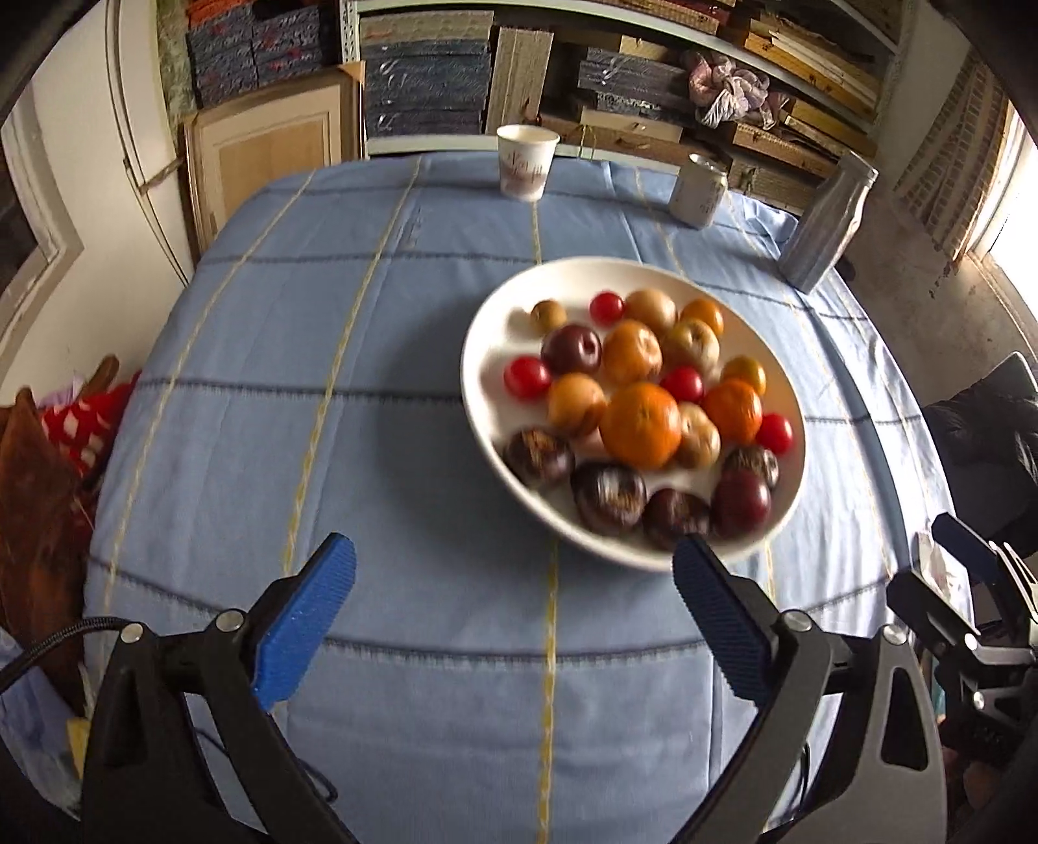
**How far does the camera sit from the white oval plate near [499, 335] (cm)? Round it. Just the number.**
27

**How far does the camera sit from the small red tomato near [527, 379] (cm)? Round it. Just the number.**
24

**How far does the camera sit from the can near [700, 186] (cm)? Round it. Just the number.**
39

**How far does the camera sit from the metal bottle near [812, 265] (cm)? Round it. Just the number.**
38

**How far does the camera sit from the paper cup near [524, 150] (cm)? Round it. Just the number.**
36

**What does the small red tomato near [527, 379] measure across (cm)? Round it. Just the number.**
3

